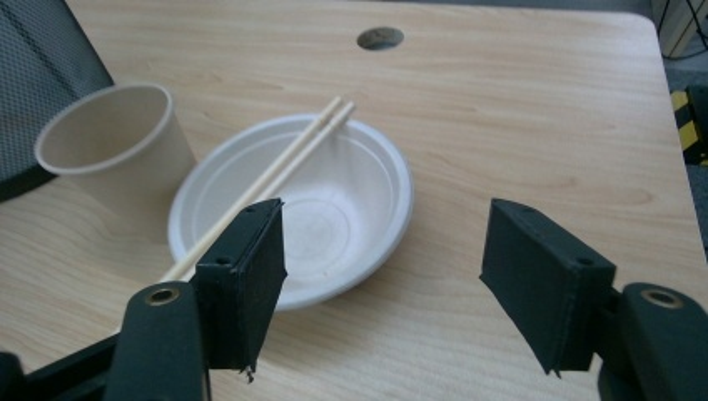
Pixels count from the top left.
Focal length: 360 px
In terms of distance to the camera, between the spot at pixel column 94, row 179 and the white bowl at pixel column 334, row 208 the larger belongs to the white bowl at pixel column 334, row 208.
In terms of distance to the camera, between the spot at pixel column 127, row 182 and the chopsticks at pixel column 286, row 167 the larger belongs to the chopsticks at pixel column 286, row 167.
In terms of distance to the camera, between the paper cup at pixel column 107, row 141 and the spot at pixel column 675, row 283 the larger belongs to the paper cup at pixel column 107, row 141.
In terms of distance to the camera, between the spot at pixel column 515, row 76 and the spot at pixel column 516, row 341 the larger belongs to the spot at pixel column 515, row 76.
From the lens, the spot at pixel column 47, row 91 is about 0.28 m away.
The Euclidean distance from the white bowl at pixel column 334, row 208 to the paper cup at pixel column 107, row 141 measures 0.15 m.
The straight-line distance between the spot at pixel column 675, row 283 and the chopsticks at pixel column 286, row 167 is 0.23 m.
